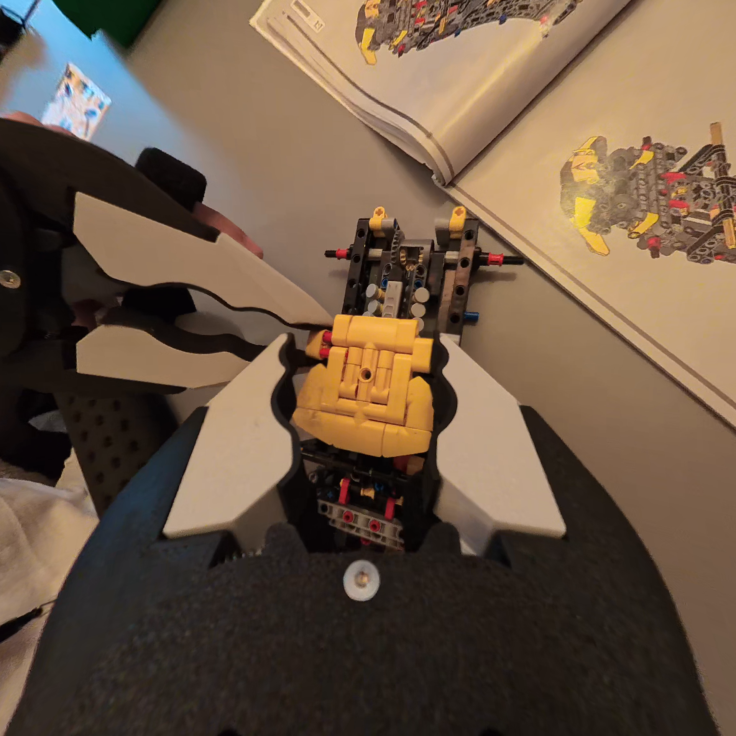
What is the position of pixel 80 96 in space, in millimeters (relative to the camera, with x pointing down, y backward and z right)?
(-322, -365, -340)

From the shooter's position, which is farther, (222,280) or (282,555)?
(222,280)

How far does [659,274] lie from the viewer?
159 millimetres

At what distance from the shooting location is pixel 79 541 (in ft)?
0.931

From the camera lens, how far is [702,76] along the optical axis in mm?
160

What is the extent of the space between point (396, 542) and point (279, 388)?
0.111m

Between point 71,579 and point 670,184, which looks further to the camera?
point 670,184

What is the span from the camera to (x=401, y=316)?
176 mm

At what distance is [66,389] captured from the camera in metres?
0.125

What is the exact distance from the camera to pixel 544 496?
66mm

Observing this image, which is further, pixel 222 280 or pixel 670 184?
pixel 670 184

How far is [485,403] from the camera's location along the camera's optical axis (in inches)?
3.60

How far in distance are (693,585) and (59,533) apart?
1.513ft

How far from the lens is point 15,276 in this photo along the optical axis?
0.101 metres

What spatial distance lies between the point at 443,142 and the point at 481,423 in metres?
0.176

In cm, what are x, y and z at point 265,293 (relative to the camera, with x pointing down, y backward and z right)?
(-3.1, -12.9, -4.3)

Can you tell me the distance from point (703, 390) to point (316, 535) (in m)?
0.212

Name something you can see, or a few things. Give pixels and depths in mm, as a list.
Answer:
- booklet (518, 99): 177 mm
- chassis (410, 278): 180 mm
- yellow cab (368, 392): 138 mm
